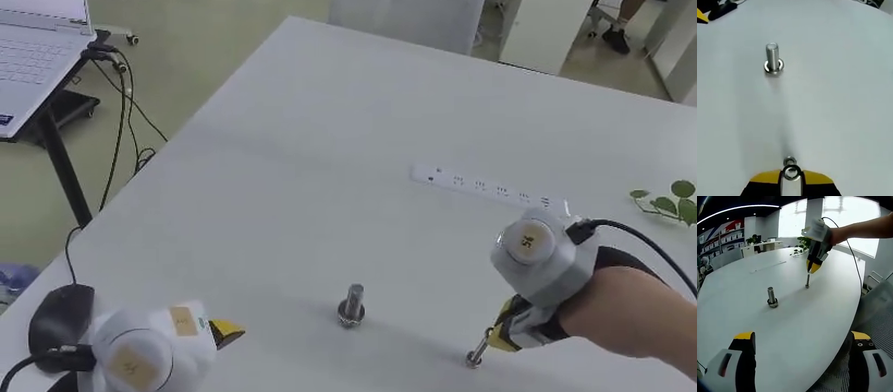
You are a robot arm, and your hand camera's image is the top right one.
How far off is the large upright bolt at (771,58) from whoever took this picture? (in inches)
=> 7.6 inches
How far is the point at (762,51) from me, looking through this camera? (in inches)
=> 10.2 inches
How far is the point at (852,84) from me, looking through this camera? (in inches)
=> 9.8 inches
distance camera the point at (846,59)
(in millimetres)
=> 273 millimetres
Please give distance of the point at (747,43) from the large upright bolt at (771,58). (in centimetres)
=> 12.3 centimetres
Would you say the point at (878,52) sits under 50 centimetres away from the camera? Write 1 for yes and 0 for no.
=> 1
